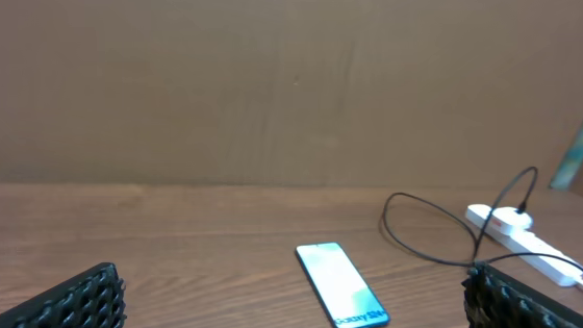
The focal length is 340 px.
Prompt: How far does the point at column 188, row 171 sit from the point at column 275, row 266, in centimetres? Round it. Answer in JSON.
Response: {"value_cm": 27}

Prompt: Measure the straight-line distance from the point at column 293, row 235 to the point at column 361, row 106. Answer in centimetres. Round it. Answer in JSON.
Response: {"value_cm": 30}

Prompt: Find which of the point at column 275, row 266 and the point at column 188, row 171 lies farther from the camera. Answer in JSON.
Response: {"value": "point at column 188, row 171"}

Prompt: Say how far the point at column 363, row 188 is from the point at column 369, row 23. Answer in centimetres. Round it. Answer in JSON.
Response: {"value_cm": 34}

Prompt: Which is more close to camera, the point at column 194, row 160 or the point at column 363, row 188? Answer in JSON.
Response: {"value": "point at column 194, row 160"}

